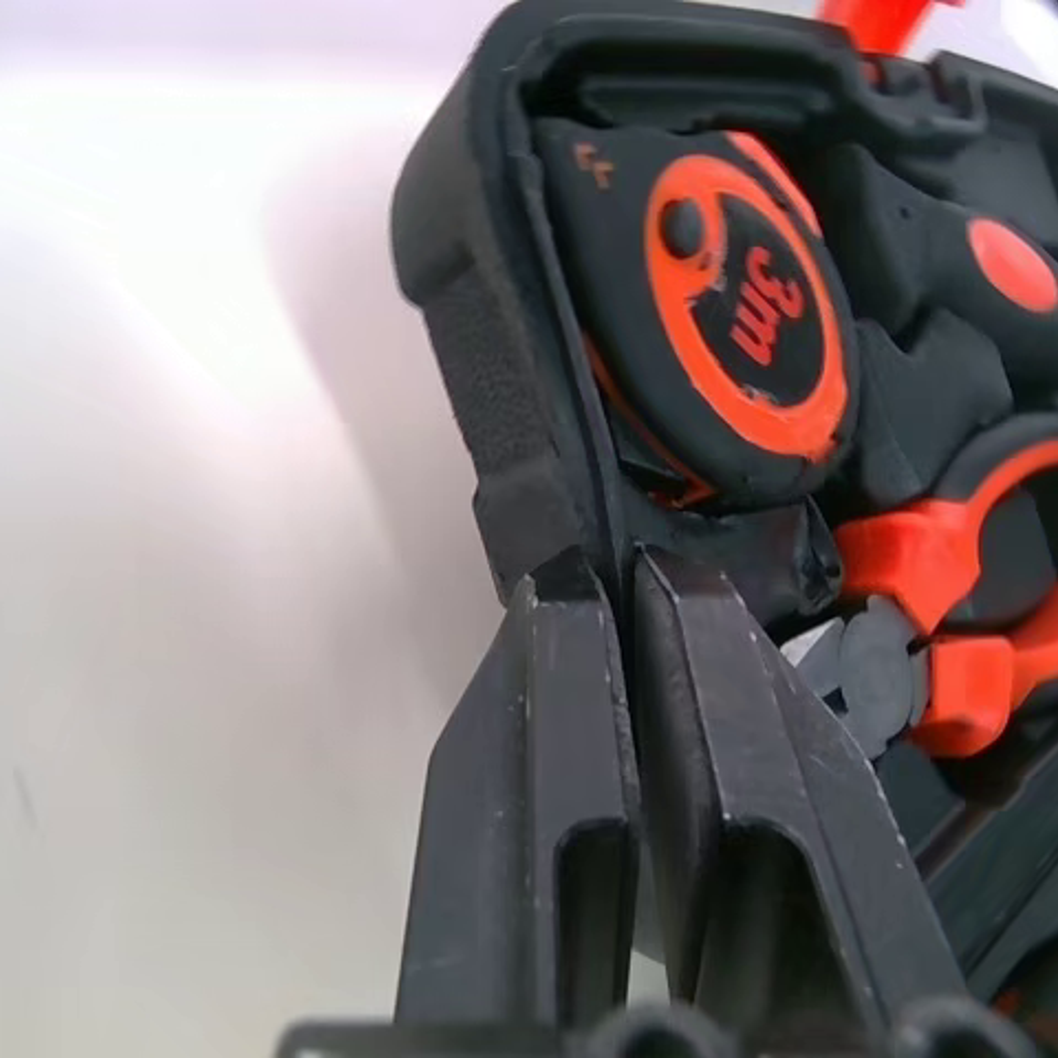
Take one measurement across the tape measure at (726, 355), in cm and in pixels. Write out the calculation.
Real size ≈ 5.1 cm
Endpoints: (658, 130), (771, 504)
Size in the image = √((771 − 658)² + (504 − 130)²) = 391 px
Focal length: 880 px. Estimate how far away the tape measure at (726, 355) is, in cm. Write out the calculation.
Distance from the camera = focal length × real size / size in the image = 880 × 5.1 / 391 = 11.5 cm
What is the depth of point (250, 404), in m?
0.153
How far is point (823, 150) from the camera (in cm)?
14.5
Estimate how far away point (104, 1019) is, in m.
0.103
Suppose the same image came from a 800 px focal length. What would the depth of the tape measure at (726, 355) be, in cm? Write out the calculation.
Distance from the camera = focal length × real size / size in the image = 800 × 5.1 / 391 = 10.4 cm
